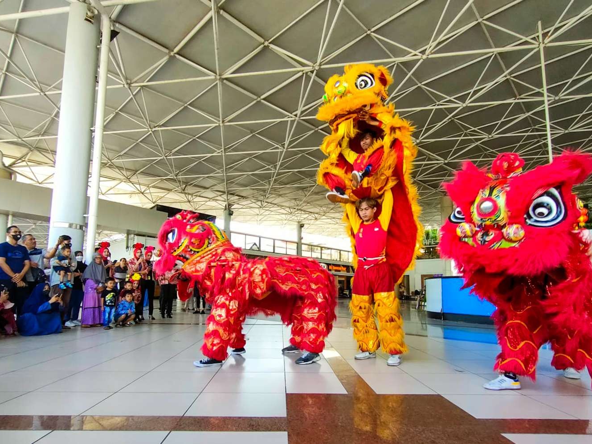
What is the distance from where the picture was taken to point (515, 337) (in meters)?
2.63

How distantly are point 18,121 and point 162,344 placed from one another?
1261cm

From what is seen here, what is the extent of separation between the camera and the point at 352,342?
183 inches

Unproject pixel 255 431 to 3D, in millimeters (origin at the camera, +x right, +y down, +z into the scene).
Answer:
(-195, 1004, 1669)

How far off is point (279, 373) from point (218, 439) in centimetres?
131

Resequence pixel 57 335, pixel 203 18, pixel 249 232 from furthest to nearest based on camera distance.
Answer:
pixel 249 232, pixel 203 18, pixel 57 335

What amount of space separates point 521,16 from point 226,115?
8.74 m

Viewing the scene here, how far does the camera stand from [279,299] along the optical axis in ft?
11.8

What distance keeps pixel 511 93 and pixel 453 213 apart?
36.0ft

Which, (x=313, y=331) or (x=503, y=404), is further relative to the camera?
(x=313, y=331)

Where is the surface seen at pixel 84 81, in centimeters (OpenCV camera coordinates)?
(-373, -248, 606)

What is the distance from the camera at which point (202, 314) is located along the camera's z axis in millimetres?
8407

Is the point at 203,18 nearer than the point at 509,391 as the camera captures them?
No

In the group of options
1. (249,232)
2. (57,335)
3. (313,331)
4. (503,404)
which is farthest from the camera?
(249,232)

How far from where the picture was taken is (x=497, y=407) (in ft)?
7.08

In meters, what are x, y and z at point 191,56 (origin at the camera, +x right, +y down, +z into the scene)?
(-2.76, -4.35, 9.13)

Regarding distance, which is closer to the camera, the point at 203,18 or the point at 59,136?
the point at 59,136

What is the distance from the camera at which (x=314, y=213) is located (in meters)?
27.7

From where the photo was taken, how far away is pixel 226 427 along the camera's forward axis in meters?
1.71

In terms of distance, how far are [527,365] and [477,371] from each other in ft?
2.10

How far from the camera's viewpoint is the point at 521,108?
489 inches

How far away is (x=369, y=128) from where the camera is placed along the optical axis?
12.1 feet

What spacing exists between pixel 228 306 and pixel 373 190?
1.78 metres
